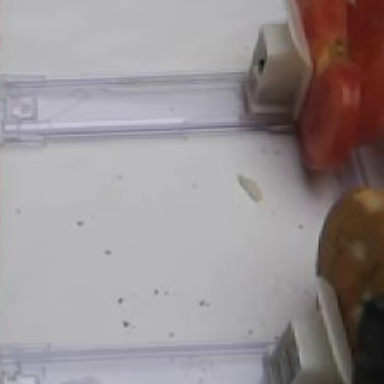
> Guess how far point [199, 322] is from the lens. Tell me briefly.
Roughly 35.1 cm.
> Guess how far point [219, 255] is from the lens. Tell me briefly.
The depth is 36.8 cm.
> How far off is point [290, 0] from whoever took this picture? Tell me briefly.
Around 38.8 cm.
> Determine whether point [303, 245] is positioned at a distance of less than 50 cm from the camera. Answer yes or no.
Yes
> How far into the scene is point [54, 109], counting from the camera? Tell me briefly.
Looks like 40.0 cm.
